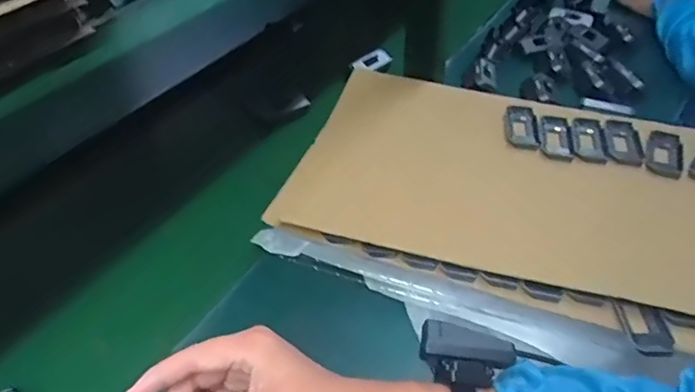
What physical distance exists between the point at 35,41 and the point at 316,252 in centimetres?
64.9

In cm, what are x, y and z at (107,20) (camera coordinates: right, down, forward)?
(-43.2, -31.6, 97.7)

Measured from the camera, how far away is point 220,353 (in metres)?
0.370

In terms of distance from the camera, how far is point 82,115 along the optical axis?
0.978m

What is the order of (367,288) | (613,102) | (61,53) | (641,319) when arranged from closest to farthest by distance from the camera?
(641,319) → (367,288) → (613,102) → (61,53)

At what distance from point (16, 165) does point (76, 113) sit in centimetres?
13.7

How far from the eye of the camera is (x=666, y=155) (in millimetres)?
633

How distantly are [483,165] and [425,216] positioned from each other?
131 millimetres

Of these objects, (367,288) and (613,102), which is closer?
(367,288)

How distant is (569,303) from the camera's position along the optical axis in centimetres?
48.5

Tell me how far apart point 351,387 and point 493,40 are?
67.6cm

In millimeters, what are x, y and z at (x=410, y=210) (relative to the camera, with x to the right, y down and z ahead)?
(92, 21, 782)

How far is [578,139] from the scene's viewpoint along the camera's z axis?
25.22 inches

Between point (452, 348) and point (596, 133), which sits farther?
point (596, 133)

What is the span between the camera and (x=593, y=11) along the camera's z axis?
0.978 meters

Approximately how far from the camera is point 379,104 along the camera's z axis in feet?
2.364

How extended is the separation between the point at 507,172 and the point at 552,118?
8.2cm

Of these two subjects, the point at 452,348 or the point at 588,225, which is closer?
the point at 452,348

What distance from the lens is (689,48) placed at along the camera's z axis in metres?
0.789

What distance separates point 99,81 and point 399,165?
58.9cm

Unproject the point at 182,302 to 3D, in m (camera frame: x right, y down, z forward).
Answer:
(-0.165, 0.106, 0.539)

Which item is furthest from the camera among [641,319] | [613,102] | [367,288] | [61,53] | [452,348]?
[61,53]

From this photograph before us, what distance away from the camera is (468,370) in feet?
1.325
